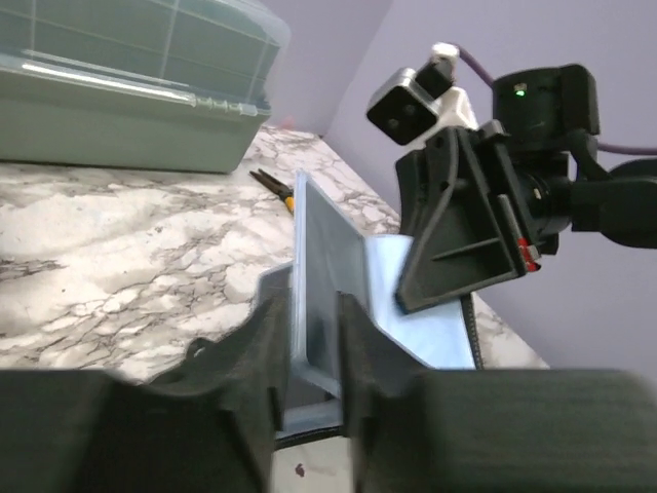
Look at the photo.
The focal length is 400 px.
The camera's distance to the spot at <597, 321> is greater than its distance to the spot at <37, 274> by 250 mm.
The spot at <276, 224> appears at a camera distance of 542 mm.
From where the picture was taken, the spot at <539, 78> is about 281 mm away.
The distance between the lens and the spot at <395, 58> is 769 mm.
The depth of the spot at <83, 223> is 385 mm.
